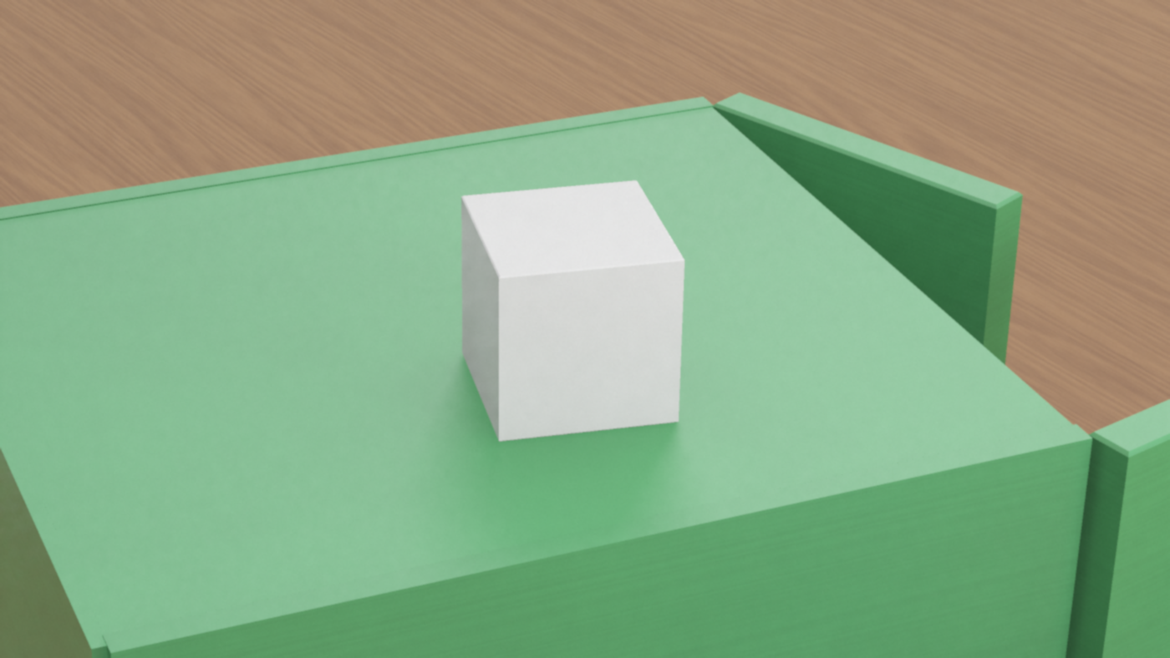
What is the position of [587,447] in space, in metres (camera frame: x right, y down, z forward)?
(0.001, 0.030, 0.684)

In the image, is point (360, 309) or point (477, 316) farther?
point (360, 309)

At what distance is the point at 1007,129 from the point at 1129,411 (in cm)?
64.2

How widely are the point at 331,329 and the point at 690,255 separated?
111 mm

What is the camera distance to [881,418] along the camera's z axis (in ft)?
2.293

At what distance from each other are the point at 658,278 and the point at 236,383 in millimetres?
119

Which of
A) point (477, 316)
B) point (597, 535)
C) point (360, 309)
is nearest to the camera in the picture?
point (597, 535)

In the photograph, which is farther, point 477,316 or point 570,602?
point 477,316

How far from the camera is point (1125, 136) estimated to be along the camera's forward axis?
308.4cm

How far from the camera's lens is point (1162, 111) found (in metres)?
3.148

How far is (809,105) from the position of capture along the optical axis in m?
3.147

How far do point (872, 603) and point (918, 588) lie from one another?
13 millimetres

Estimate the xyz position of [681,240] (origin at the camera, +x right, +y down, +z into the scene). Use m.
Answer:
(0.028, -0.026, 0.788)

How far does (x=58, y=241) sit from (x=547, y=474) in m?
0.190

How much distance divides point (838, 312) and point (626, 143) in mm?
125

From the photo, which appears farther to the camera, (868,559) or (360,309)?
(360,309)

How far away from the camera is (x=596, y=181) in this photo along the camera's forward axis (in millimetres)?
822

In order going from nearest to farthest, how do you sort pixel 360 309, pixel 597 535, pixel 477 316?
pixel 597 535
pixel 477 316
pixel 360 309

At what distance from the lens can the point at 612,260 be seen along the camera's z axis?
67.1 centimetres

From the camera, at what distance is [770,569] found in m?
0.667

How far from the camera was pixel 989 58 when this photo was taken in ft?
10.761

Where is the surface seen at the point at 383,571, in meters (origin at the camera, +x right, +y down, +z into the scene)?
(-0.047, 0.057, 0.632)

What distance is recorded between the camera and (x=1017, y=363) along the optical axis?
8.559ft
